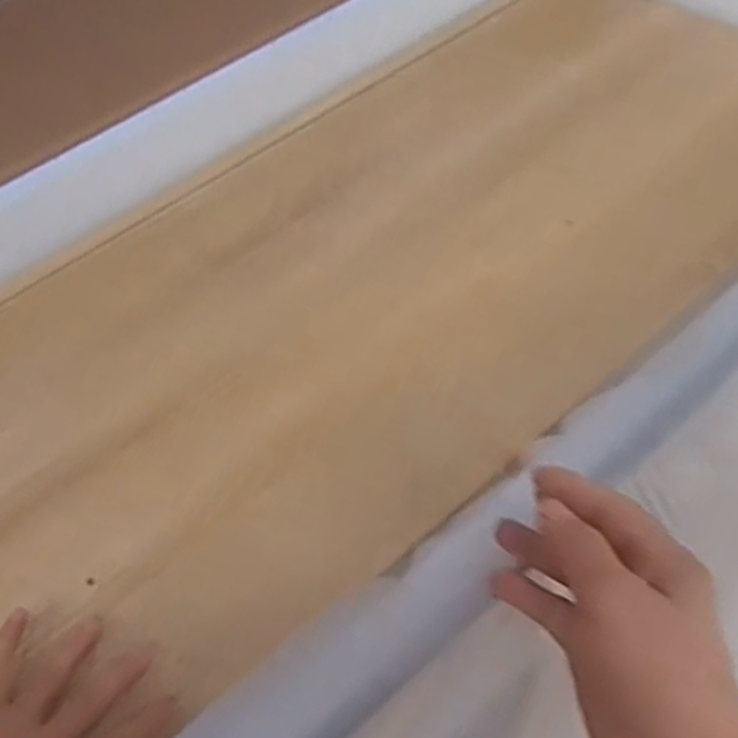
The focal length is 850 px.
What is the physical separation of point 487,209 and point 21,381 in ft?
1.395

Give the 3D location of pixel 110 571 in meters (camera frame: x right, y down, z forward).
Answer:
(-0.174, 0.135, 0.551)

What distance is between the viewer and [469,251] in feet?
2.423

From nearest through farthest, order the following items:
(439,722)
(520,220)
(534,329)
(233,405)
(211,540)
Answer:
(439,722)
(211,540)
(233,405)
(534,329)
(520,220)

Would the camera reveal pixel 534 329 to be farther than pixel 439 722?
Yes

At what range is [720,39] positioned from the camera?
0.935m

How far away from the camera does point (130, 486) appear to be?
1.920 feet

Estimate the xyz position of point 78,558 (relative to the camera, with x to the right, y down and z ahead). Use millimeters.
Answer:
(-197, 127, 553)

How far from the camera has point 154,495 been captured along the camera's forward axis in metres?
0.582

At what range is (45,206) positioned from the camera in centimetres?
69.5

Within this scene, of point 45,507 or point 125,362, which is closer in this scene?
point 45,507

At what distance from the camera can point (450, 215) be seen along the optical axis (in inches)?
30.02

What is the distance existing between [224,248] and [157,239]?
6.4 centimetres

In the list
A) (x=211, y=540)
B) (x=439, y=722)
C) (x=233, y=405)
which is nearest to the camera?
(x=439, y=722)

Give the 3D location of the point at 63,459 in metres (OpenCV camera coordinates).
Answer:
(-0.225, 0.066, 0.598)

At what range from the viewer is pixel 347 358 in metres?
0.654

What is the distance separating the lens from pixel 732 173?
31.54 inches

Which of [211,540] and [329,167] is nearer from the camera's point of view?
[211,540]

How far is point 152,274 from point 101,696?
346mm

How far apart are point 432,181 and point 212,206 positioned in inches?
7.96

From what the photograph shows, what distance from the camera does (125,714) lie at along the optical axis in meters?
0.490

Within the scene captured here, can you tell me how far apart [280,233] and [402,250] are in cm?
10.6

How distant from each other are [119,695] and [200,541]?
0.109 meters
